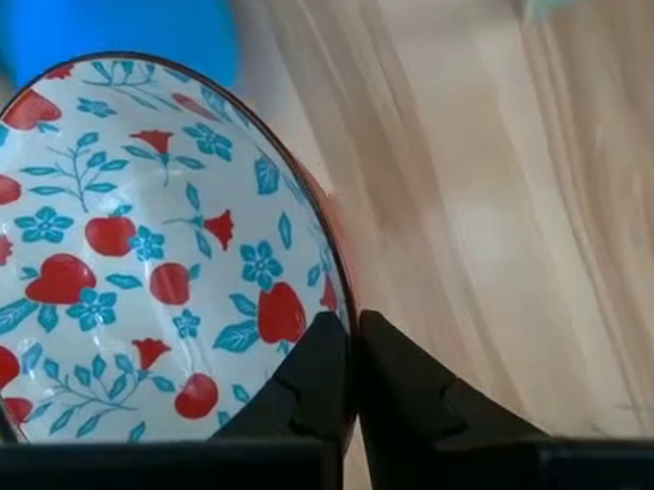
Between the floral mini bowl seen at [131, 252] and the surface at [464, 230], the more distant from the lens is the surface at [464, 230].
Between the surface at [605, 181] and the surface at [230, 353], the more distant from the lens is the surface at [605, 181].
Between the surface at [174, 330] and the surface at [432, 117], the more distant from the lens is the surface at [432, 117].
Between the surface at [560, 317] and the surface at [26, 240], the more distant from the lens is the surface at [560, 317].
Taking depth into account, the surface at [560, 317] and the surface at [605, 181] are sixty-eight millimetres apart.
